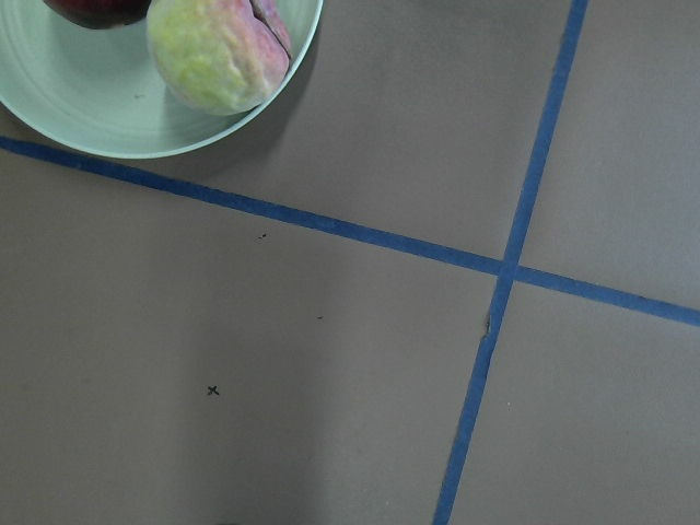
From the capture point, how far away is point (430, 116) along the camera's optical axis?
327mm

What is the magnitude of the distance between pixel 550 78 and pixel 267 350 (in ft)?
0.835

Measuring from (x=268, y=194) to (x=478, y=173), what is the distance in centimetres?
13.7

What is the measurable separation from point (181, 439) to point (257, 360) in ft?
0.242

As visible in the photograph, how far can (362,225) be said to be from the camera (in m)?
0.330

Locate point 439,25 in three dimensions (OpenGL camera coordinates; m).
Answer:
(0.056, 0.151, -0.325)

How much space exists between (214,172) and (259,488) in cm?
21.1

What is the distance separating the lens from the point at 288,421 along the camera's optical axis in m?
0.334

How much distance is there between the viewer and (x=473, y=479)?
332 millimetres

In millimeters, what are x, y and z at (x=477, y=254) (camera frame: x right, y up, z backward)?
(82, 4, -328)

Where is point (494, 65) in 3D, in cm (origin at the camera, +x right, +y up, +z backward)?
(9.2, 12.6, -32.5)

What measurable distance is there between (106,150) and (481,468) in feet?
1.014

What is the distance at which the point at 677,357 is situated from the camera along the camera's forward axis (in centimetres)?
32.7

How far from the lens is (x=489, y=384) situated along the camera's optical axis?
330 mm

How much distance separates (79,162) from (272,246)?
14.0 centimetres

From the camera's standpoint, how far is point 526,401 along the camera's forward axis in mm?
330

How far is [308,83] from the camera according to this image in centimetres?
32.8

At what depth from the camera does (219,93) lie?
273 mm
